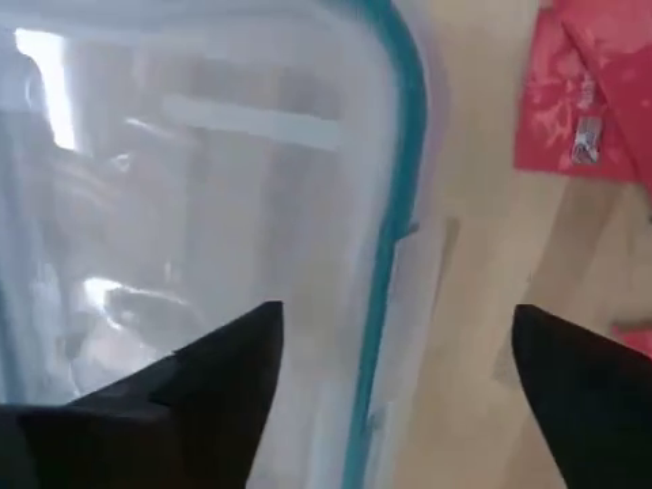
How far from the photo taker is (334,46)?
0.16m

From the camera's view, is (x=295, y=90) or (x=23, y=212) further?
(x=23, y=212)

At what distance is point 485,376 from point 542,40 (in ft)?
0.40

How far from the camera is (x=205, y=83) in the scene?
193 millimetres

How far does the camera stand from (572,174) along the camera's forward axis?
13.0cm

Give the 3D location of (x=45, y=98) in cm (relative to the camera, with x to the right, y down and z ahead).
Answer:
(-15.2, -8.0, 25.1)

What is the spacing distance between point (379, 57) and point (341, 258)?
79 mm

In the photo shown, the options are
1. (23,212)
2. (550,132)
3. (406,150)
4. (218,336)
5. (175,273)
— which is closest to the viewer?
(218,336)

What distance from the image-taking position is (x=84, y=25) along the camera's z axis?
0.718 ft

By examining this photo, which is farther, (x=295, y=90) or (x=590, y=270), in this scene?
(x=295, y=90)

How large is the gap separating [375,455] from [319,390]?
4.2 centimetres

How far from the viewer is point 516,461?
6.80 inches

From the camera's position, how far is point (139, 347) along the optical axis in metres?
0.28

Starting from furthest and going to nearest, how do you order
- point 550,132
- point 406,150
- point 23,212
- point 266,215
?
point 23,212 > point 266,215 > point 406,150 > point 550,132

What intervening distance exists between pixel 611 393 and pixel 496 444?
0.13 m

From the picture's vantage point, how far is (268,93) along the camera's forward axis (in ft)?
0.59

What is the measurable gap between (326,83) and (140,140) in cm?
11.1

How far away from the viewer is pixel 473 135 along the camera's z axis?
143mm

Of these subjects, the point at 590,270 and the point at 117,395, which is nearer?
the point at 117,395

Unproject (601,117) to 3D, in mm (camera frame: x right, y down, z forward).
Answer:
(80, -37, 121)

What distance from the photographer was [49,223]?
0.949ft

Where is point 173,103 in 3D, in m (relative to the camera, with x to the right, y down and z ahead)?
(-0.069, -0.064, 0.207)
